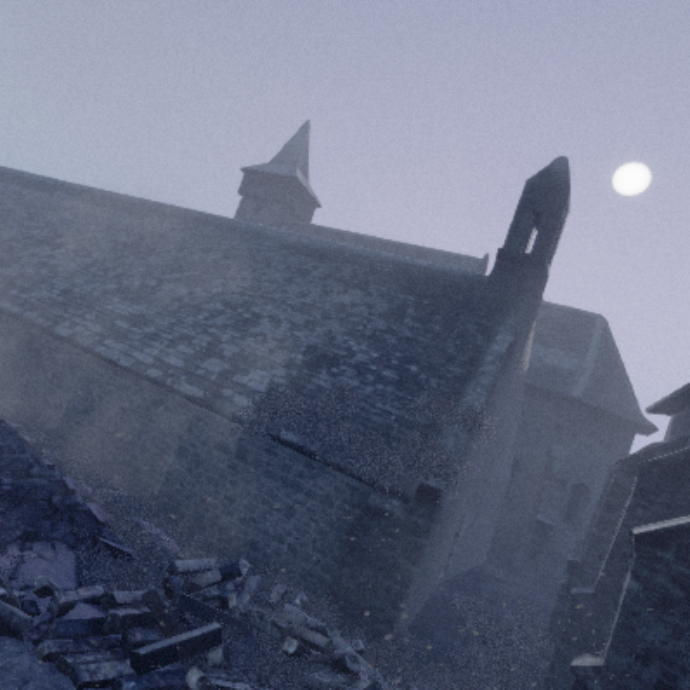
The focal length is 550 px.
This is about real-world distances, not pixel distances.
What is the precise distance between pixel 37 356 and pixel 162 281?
4.50 meters

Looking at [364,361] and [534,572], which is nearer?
[364,361]

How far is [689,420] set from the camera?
1613cm

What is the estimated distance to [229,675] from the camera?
7626 mm

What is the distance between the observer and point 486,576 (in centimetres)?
2025

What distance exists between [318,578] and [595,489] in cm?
1777

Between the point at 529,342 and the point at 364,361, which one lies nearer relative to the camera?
the point at 364,361

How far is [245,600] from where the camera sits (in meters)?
9.36

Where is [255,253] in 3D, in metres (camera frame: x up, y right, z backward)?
(3.26, -3.26, -19.42)

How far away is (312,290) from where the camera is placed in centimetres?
1718

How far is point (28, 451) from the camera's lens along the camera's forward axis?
11238mm

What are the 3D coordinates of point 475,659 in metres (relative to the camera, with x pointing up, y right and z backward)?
(-6.09, 2.44, -11.52)

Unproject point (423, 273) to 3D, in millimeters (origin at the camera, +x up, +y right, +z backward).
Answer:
(2329, 2397, -18197)

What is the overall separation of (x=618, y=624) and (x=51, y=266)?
18.7 metres

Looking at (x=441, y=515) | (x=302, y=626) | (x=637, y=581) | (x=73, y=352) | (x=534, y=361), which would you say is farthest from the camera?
(x=534, y=361)

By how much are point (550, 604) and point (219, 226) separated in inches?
705

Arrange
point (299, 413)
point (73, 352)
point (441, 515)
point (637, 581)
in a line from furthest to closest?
point (73, 352), point (299, 413), point (441, 515), point (637, 581)

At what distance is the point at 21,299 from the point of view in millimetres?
16618

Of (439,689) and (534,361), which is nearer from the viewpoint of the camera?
(439,689)

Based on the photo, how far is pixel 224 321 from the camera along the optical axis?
15.7 metres

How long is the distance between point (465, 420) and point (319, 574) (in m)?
4.35

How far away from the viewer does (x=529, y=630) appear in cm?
1519

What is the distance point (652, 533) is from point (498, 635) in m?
7.86
